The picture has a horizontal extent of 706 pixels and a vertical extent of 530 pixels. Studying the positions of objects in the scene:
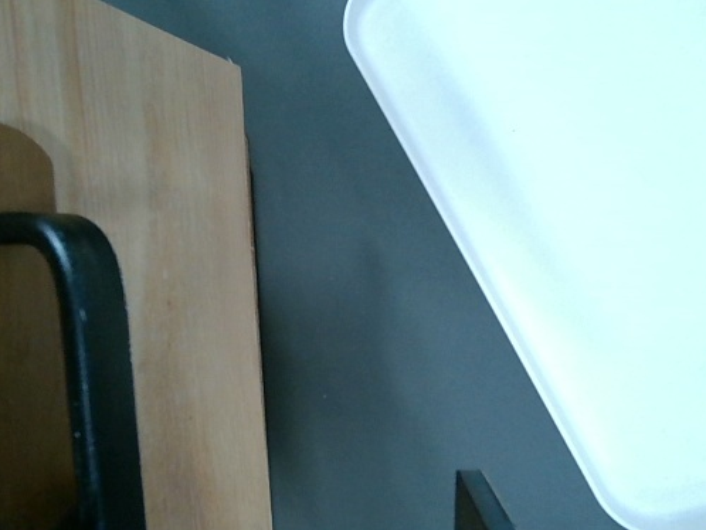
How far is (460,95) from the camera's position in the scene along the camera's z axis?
347mm

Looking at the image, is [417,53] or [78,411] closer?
[78,411]

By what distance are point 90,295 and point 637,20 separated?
31.6cm

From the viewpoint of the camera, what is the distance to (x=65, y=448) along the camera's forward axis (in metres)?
0.141

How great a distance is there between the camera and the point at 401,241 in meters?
0.372

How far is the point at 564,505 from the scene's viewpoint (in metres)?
0.337

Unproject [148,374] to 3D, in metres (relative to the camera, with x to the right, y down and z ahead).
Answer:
(-0.066, 0.035, 0.170)

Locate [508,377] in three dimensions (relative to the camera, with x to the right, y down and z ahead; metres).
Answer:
(0.098, 0.072, 0.347)

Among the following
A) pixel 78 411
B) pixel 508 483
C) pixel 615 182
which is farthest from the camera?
pixel 508 483

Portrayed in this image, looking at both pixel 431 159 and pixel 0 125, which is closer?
pixel 0 125

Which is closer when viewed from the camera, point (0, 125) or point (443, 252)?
point (0, 125)

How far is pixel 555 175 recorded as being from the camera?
32.7 centimetres

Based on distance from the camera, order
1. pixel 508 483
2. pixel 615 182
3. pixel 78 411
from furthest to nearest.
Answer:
1. pixel 508 483
2. pixel 615 182
3. pixel 78 411

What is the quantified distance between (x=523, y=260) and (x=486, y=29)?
0.140 metres

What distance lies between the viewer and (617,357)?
31.9cm

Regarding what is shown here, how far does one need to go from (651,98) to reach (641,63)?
2.0 centimetres

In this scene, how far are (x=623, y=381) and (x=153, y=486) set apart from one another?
26.7 centimetres

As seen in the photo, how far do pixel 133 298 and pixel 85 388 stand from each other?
0.220ft

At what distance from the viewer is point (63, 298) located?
0.356ft

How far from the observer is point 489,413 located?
354mm

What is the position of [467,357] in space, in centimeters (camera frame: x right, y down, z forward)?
(7.4, 6.1, 35.8)

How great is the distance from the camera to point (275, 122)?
40.7 cm

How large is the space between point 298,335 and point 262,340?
0.109 ft
